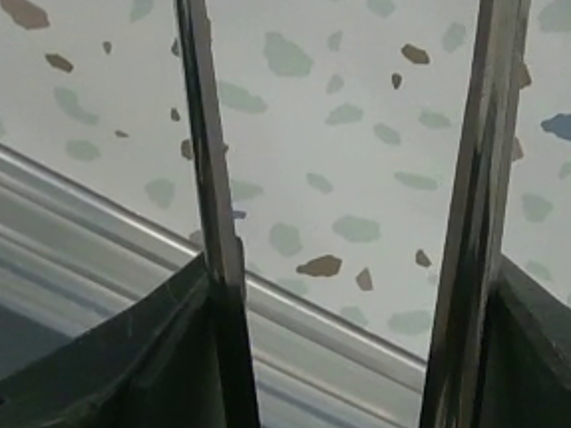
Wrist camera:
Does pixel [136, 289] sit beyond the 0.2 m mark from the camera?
yes
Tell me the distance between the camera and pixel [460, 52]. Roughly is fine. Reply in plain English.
From the lens, pixel [460, 52] is about 0.26 m away.
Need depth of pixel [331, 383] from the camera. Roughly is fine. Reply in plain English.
The distance from the camera to pixel [331, 383] comes out to 0.38 m.
